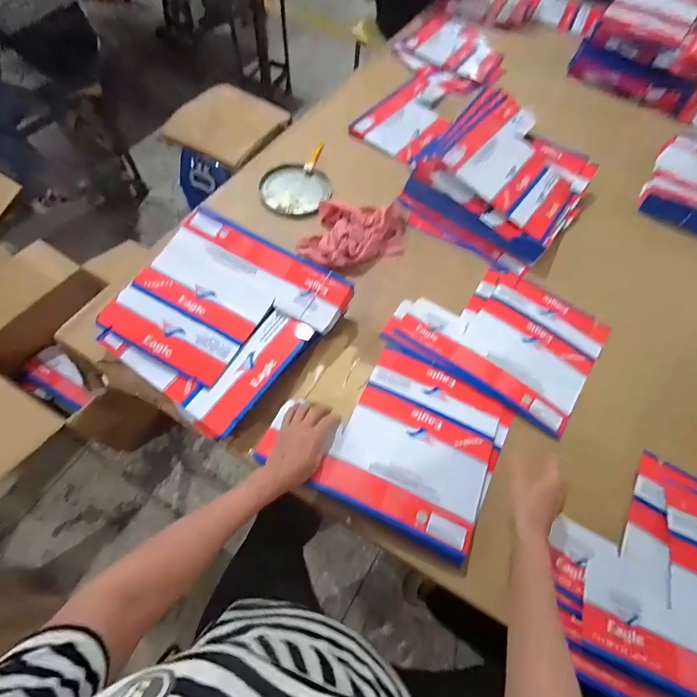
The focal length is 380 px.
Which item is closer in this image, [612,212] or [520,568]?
[520,568]

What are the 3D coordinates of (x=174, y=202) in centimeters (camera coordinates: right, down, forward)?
(-76.1, -63.8, 165.4)

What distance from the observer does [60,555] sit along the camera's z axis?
1.097 m

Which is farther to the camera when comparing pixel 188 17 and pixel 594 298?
pixel 188 17

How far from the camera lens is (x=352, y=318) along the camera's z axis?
75.5 cm

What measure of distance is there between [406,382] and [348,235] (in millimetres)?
331

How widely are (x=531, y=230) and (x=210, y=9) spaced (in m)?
2.063

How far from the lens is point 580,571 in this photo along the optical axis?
1.810ft

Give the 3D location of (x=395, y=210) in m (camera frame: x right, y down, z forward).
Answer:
(0.107, -0.313, 0.856)

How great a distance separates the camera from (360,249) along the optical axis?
0.791 meters

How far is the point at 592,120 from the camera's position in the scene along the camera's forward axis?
1.105 metres

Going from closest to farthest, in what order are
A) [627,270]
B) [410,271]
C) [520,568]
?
1. [520,568]
2. [410,271]
3. [627,270]

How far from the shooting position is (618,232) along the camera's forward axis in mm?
1037

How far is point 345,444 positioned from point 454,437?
0.605 feet

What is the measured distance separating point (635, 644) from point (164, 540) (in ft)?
2.028

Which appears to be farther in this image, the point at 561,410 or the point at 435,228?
the point at 435,228

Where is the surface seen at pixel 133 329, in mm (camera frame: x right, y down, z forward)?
(-366, -33, 645)

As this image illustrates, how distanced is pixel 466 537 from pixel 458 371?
0.276m

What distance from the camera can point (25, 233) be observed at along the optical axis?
65.88 inches

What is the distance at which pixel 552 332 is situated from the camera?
75.4 cm

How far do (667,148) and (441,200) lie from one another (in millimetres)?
681

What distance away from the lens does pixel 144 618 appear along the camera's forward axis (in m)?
0.371

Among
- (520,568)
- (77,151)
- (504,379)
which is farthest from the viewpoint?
(77,151)
